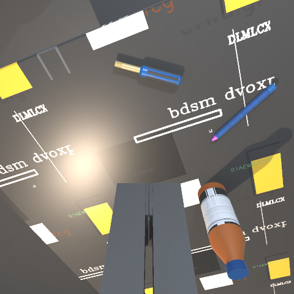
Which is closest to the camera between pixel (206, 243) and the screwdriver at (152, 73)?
screwdriver at (152, 73)
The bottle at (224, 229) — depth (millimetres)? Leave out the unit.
379
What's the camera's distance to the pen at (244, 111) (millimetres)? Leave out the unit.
379
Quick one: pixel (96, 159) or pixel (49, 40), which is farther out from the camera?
pixel (49, 40)
